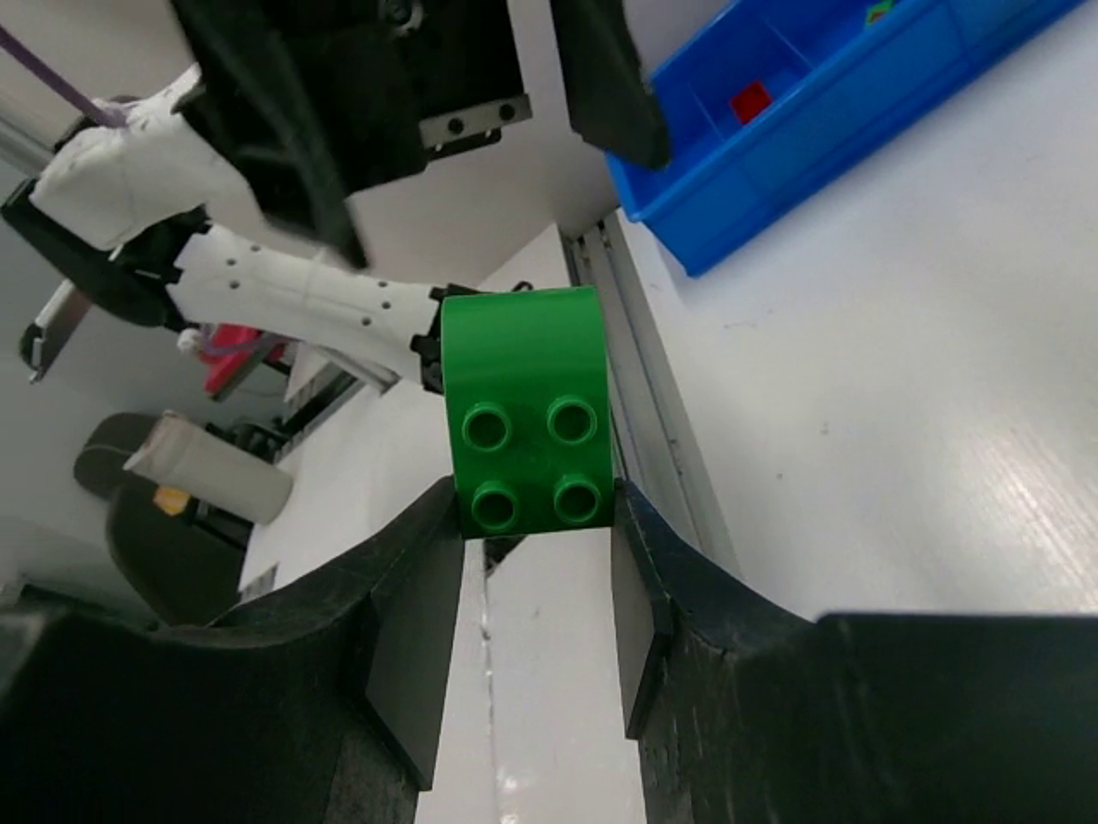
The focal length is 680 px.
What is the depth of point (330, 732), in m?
0.07
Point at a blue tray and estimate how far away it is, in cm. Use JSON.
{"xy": [848, 81], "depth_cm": 46.6}
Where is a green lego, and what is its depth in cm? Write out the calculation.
Pixel: (524, 352)
Endpoints: (519, 292), (537, 532)
Apparent size = √((537 − 519)² + (532 − 292)²) = 241 px
Real size ≈ 4.8 cm
Distance = focal length × real size ÷ apparent size = 680 × 4.8 ÷ 241 = 13.5 cm
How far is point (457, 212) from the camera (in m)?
0.77
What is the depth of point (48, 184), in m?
0.41
